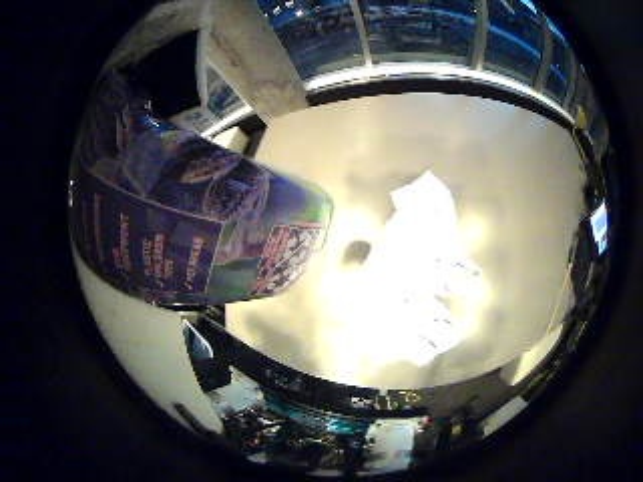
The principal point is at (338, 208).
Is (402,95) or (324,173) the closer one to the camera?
(324,173)

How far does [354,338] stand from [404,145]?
521 mm

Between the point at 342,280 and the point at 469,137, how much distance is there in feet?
1.812

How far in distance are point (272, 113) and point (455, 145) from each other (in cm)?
151.8

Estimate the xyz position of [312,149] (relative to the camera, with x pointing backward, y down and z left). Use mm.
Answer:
(-504, -178, 102)

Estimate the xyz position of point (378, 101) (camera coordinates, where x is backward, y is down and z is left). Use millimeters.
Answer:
(-510, -384, -142)

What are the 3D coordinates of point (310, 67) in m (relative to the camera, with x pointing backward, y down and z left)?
(-1.625, -1.854, 0.437)

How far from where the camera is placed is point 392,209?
0.361 meters

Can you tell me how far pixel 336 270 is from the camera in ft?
1.124

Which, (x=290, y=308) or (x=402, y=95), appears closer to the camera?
(x=290, y=308)

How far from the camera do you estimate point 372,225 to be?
359mm

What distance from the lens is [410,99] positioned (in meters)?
0.475

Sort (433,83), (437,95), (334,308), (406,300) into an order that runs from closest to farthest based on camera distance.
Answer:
(406,300)
(334,308)
(437,95)
(433,83)

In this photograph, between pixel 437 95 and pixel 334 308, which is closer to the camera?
pixel 334 308

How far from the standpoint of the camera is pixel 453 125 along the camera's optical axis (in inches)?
15.27

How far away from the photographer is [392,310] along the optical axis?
0.802 ft

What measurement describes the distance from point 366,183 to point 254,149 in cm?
179.1

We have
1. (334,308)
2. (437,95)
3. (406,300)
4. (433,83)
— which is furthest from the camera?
(433,83)

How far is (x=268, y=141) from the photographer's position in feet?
1.961

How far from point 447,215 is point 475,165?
0.738ft

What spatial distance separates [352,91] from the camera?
4.338ft

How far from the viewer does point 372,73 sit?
1.217m

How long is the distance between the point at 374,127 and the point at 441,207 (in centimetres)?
33.7
